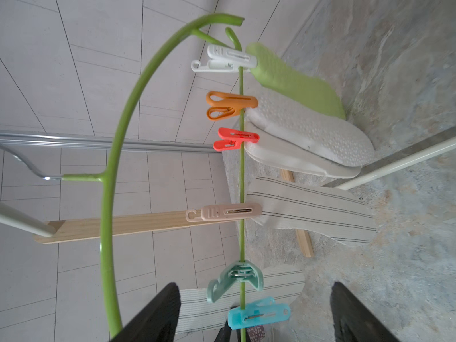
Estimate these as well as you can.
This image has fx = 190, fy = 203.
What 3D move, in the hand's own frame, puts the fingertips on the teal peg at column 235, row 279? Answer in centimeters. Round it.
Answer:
1 left, then 6 down, then 5 forward
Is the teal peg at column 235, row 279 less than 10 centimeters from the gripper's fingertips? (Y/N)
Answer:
Y
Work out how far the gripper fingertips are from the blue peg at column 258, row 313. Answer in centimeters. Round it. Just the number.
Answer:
10
